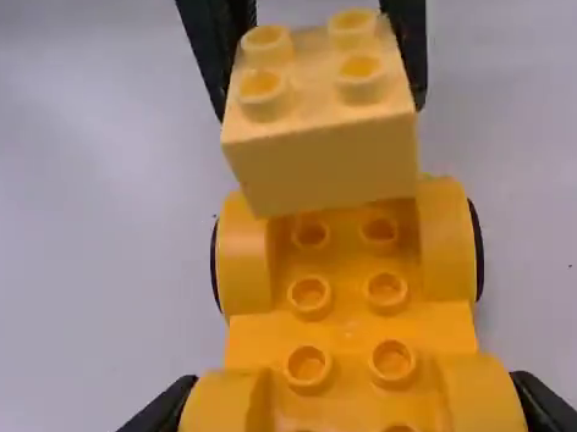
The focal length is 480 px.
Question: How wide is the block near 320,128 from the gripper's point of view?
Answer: roughly 3.1 cm

